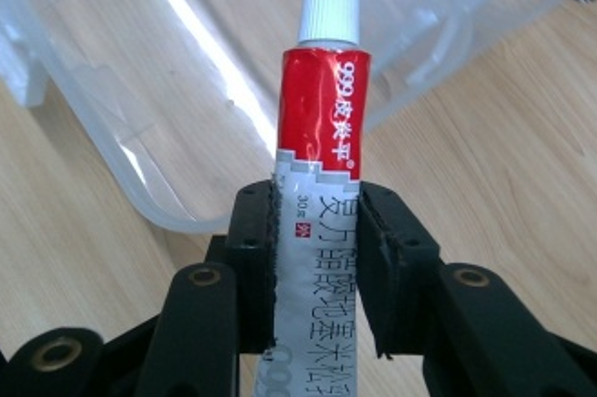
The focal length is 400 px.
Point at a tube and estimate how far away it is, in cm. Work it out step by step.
Pixel: (307, 367)
Endpoints: (277, 187), (359, 190)
Size in pixels = √((359 - 277)² + (190 - 187)²) = 82 px
Physical size ≈ 2.0 cm
Distance from the camera = focal length × physical size / size in pixels = 400 × 2.0 / 82 = 9.8 cm
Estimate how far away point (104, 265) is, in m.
0.265
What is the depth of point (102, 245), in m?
0.266
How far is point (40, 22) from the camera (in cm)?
28.8
